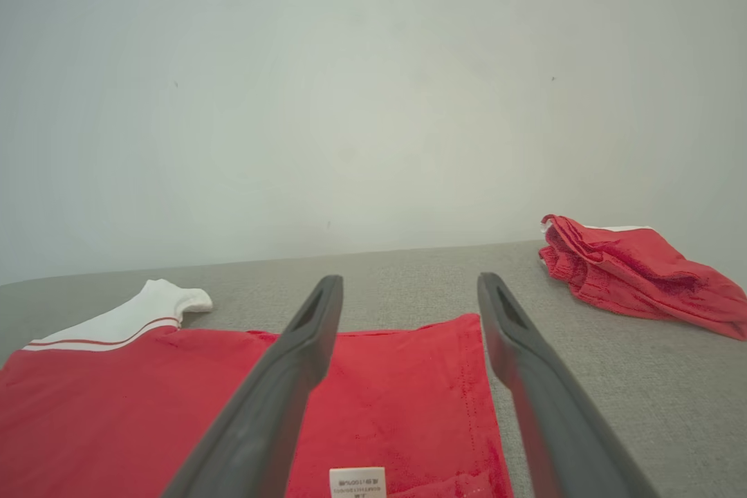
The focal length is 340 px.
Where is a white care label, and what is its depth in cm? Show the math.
Location: (364, 478)
Opposite edges: (330, 482), (384, 482)
Size in the image = 384 - 330 = 54 px
Real size ≈ 2.6 cm
Depth = focal length · real size / size in the image = 340 · 2.6 / 54 = 16.4 cm
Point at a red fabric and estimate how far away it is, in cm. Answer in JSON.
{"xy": [625, 272], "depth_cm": 28.6}
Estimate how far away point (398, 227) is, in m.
0.626
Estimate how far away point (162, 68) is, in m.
0.501
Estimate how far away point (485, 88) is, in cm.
52.7
